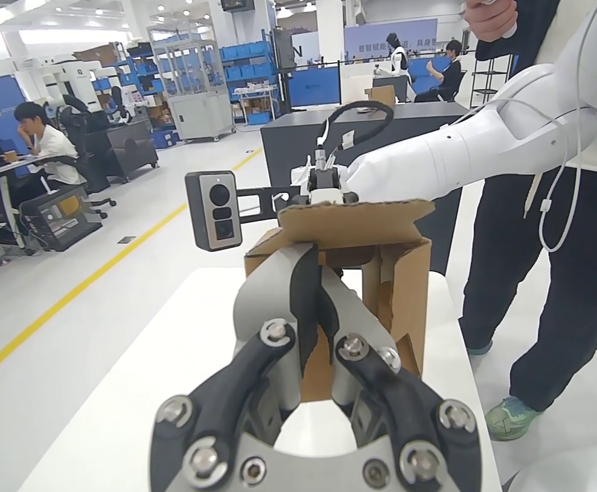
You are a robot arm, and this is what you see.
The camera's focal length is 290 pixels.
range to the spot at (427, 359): 17 in
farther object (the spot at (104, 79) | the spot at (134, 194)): the spot at (104, 79)
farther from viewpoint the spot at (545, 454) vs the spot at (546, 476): the spot at (545, 454)
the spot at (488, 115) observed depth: 14 in
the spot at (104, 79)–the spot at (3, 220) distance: 110 in
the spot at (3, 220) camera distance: 92 in
